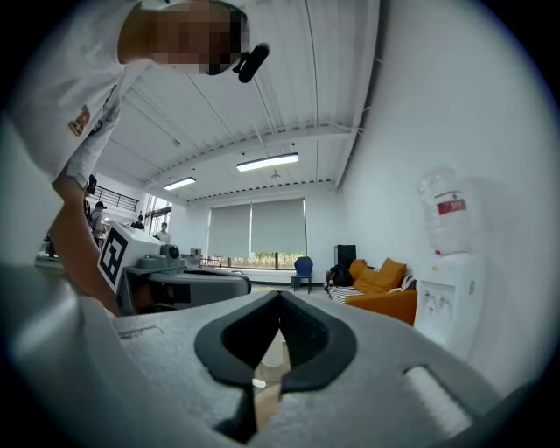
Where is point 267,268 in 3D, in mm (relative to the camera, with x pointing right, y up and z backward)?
(-438, -1468, -4155)

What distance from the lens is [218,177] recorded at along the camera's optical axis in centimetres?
341.0

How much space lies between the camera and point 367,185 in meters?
1.98

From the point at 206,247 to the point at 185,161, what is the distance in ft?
9.61

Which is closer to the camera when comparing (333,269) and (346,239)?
(333,269)

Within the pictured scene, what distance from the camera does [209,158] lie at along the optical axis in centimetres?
239.1

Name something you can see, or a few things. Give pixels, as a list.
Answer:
- water dispenser (448, 262)

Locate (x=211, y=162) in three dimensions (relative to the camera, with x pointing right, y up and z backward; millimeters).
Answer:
(-1524, 1338, -2554)

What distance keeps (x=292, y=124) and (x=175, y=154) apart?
8.418 ft

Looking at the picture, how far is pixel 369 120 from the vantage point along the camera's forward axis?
1433mm

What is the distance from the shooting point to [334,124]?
6.220ft

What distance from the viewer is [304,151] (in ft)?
8.80

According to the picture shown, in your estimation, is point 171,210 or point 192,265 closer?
point 192,265

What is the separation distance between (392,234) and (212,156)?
3.34 meters

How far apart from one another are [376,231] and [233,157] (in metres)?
3.15

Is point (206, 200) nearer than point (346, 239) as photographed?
No

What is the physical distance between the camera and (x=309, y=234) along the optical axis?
386.6 centimetres

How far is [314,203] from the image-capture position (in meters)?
4.02
